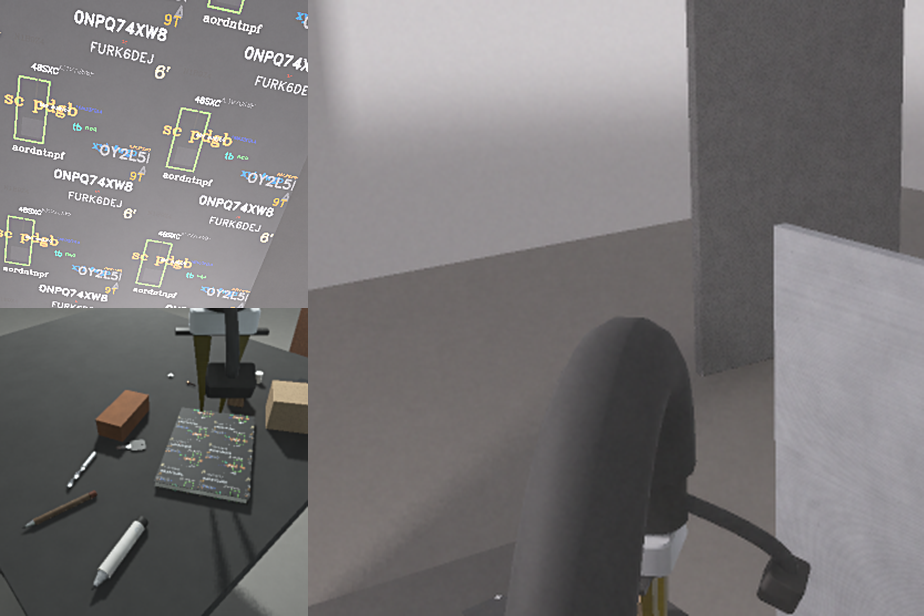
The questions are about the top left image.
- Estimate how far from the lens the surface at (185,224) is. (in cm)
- Close to 20.2cm.
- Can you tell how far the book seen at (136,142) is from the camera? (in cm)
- It's 18.4cm away.
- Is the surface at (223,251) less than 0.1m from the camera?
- no
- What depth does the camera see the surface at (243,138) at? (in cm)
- The depth is 18.6cm.
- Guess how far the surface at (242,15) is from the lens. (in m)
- It's 0.166m away.
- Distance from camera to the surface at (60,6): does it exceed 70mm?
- yes
